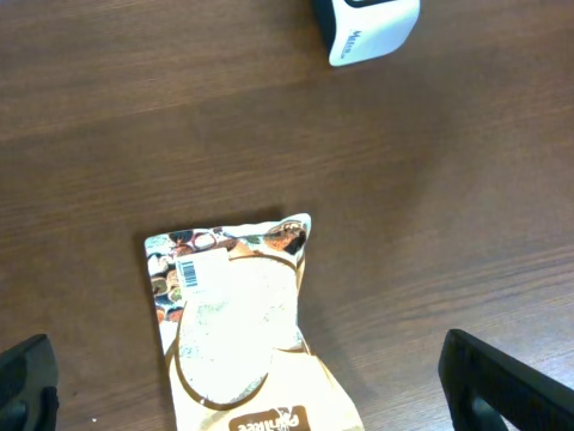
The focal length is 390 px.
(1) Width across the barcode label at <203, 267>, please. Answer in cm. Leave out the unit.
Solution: 4.5
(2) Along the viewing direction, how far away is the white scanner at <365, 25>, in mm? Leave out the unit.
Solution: 370
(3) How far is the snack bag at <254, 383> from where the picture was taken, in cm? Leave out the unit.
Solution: 34.1
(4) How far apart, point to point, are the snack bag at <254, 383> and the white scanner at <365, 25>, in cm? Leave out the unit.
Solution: 34.8
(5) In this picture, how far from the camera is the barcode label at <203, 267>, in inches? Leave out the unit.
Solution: 14.1
